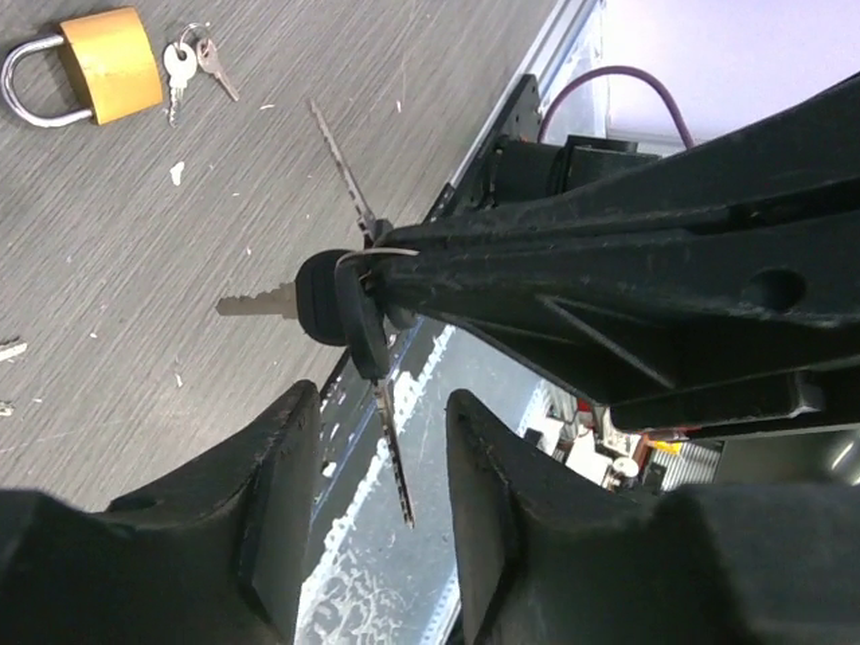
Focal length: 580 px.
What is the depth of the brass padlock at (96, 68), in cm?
21.2
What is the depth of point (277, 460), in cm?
9.3
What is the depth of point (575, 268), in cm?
11.9
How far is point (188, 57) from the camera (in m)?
0.25
